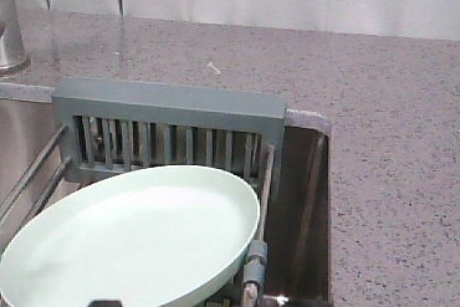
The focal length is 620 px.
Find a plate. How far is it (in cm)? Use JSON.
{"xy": [152, 239], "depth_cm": 44.8}
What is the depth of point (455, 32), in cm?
62.0
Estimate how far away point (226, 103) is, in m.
0.506
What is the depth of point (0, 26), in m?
0.519
